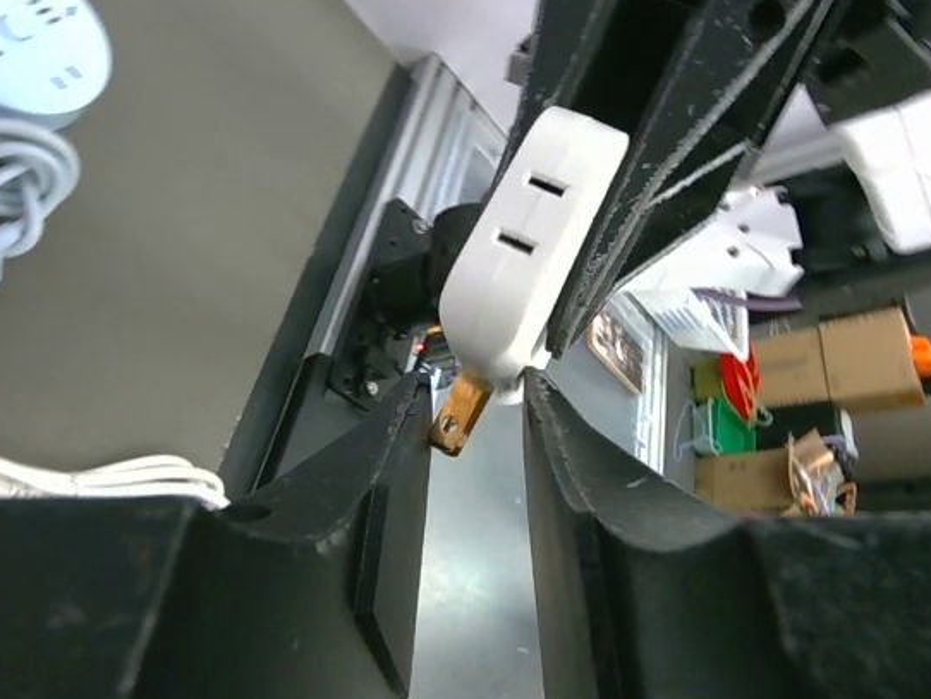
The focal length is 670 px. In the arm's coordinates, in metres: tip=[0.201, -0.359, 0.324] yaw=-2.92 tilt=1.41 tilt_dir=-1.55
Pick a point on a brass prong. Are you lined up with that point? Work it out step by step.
Brass prong: pixel (459, 413)
Spot straight below the gripper: (2, 507)
Error right in the picture ≈ -0.011 m (as if seen from straight overhead; perspective puts the point's pixel right of the landing spot)
Error up in the picture ≈ -0.010 m (as if seen from straight overhead; perspective puts the point's pixel above the landing spot)
Picture right, in the arm's axes = (cos(yaw), sin(yaw)) = (cos(-2.92), sin(-2.92)) = (-0.976, -0.220)
Picture up, in the arm's axes = (-sin(yaw), cos(yaw)) = (0.220, -0.976)
Move = error right * picture right + error up * picture up = -0.011 * (-0.976, -0.220) + (-0.010) * (0.220, -0.976) = (0.009, 0.012) m
Target = tip + move = (0.201, -0.359) + (0.009, 0.012) = (0.210, -0.347) m
Distance to move = sqrt(0.009^2 + 0.012^2) = 0.015 m
Lined up (within 0.02 m)? 0.015 < 0.02, so yes
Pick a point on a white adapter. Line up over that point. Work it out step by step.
White adapter: pixel (523, 253)
Spot straight below the gripper: (2, 507)
Error right in the picture ≈ -0.022 m (as if seen from straight overhead; perspective puts the point's pixel right of the landing spot)
Error up in the picture ≈ 0.013 m
Picture right, in the arm's axes = (cos(yaw), sin(yaw)) = (cos(-2.92), sin(-2.92)) = (-0.976, -0.220)
Picture up, in the arm's axes = (-sin(yaw), cos(yaw)) = (0.220, -0.976)
Move = error right * picture right + error up * picture up = -0.022 * (-0.976, -0.220) + 0.013 * (0.220, -0.976) = (0.024, -0.008) m
Target = tip + move = (0.201, -0.359) + (0.024, -0.008) = (0.225, -0.367) m
Distance to move = sqrt(0.024^2 + (-0.008)^2) = 0.025 m
Lined up before moving (within 0.02 m)? 0.025 >= 0.02, so no
